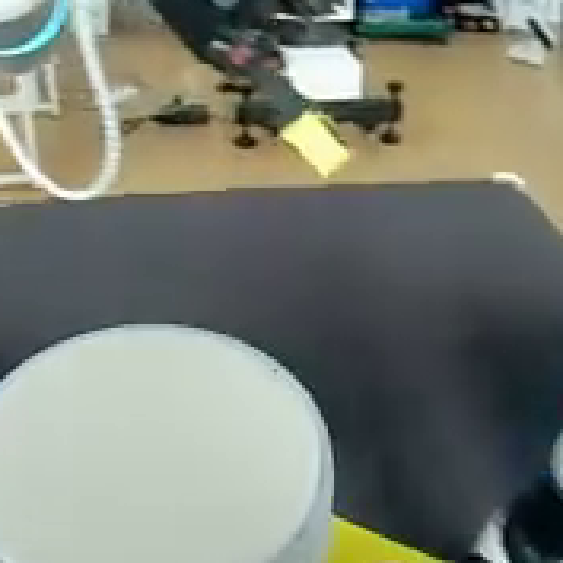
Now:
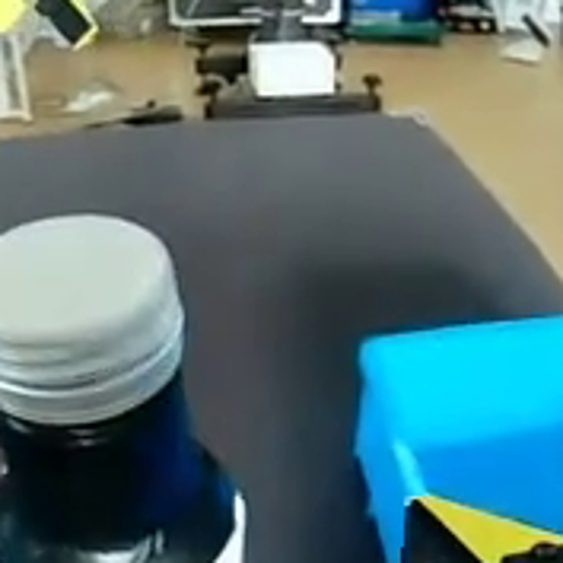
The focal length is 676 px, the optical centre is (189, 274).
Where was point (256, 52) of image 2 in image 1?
[286, 57]
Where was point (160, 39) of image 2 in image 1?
hidden
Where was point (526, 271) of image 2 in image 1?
out of view
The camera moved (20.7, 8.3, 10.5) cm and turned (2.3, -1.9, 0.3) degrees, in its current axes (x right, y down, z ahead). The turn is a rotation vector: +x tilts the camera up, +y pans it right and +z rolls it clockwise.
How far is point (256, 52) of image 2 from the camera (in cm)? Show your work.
Match in image 1: (286, 57)
Lens distortion: too large to triangulate
Depth ≈ 245.2 cm
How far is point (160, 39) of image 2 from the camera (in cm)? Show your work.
Match in image 1: hidden, so can't triangulate
Depth ≈ 380.3 cm
